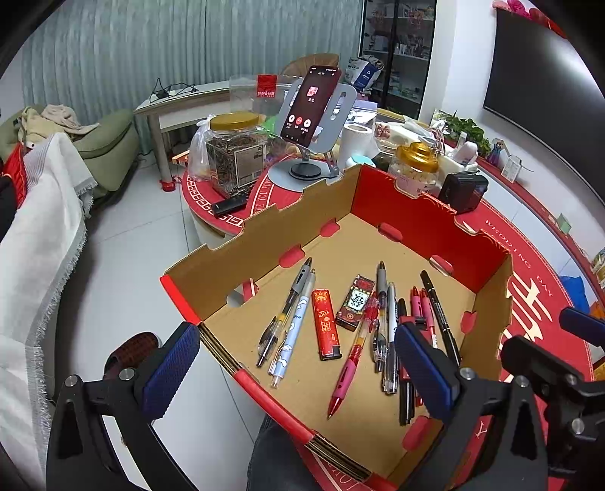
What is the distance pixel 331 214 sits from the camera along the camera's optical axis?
315mm

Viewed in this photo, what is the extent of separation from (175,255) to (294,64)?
1699mm

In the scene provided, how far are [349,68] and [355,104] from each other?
2.042m

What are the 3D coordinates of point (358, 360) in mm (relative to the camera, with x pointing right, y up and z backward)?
(57, -95, -196)

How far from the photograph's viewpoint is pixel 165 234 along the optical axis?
36.87 inches

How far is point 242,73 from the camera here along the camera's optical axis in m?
1.532

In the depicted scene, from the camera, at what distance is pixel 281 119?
1.268 ft

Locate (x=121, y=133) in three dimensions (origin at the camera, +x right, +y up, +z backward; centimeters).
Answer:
(-118.3, 84.1, -105.7)

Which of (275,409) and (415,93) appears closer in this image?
(275,409)

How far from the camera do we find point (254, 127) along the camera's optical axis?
0.425 metres

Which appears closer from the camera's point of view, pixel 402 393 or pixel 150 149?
pixel 402 393

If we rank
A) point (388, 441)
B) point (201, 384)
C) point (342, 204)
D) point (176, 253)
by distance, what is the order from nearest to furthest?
point (388, 441)
point (342, 204)
point (201, 384)
point (176, 253)

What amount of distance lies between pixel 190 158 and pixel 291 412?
1.999 ft

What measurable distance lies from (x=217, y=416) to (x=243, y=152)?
660 mm

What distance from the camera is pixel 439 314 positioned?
0.230 meters

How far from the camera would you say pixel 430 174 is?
14.02 inches

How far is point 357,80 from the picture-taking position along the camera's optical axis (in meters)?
1.686

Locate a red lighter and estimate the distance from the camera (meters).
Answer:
(327, 325), 0.217 meters

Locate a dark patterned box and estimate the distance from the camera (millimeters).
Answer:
(356, 302), 236 millimeters
